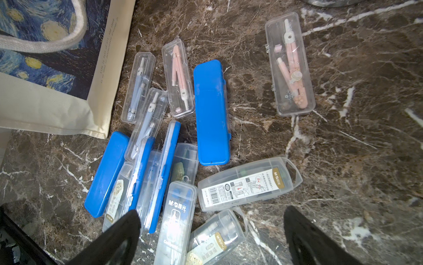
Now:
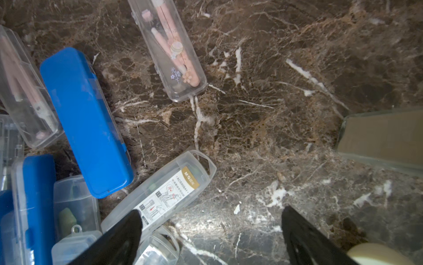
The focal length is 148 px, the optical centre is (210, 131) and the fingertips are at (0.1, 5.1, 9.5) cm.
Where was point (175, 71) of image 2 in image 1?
[290, 92]
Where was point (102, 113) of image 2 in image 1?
[223, 108]
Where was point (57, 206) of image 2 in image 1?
[176, 159]
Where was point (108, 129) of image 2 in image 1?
[224, 120]
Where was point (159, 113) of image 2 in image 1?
[262, 120]
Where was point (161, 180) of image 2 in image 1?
[252, 170]
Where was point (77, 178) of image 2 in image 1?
[192, 145]
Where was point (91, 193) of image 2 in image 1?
[199, 159]
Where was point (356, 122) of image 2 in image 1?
out of view
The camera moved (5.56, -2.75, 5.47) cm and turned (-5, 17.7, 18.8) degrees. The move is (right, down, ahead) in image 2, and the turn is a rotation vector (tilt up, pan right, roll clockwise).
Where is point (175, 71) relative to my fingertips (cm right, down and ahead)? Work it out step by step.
Same point in image 1: (290, 92)
Lens distortion: small
Without the rotation = (290, 92) rotated by (5, -17.7, -18.8) degrees = (223, 67)
Shift in x = 223 − 175 = 48 px
Pixels from centre = 223 − 210 = 13 px
Depth = (focal length × move right − pixels from centre × move ahead) ÷ shift = (148 × 5.56 − 13 × 5.47) ÷ 48 = (822.88 − 71.11) ÷ 48 = 751.77 ÷ 48 = 15.7 cm
Right of the camera ≈ -3.8 cm
Down from the camera ≈ -6.0 cm
Offset = (right, down, depth) − fingertips = (-3.8, -6.0, 15.7) − (0.1, 5.1, 9.5) = (-3.9, -11.1, 6.2) cm
If I closed now, would that point be between the fingertips? no
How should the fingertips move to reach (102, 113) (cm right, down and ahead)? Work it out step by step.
Same point in image 1: (223, 108)
Lens distortion: small
Without the rotation = (223, 108) rotated by (5, -17.7, -18.8) degrees = (166, 98)
Shift in x = 166 − 102 = 64 px
Pixels from centre = 166 − 210 = -44 px
Depth = (focal length × move right − pixels from centre × move ahead) ÷ shift = (148 × 5.56 − (-44) × 5.47) ÷ 64 = (822.88 − (-240.68)) ÷ 64 = 1063.56 ÷ 64 = 16.6 cm
Right of the camera = (x − centre x) × depth ÷ focal length = (102 − 210) × 16.6 ÷ 148 = -12.1 cm
Down from the camera = (y − centre y) × depth ÷ focal length = (113 − 131) × 16.6 ÷ 148 = -2.0 cm
Offset = (right, down, depth) − fingertips = (-12.1, -2.0, 16.6) − (0.1, 5.1, 9.5) = (-12.2, -7.1, 7.1) cm
If I closed now, would that point be between the fingertips? no
